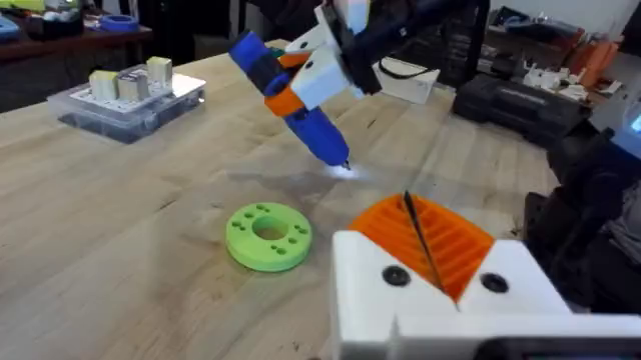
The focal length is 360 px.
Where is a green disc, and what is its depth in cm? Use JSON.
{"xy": [267, 228], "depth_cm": 39.1}
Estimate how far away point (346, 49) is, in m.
0.35
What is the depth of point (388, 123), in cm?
68.3
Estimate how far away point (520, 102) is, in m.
0.74
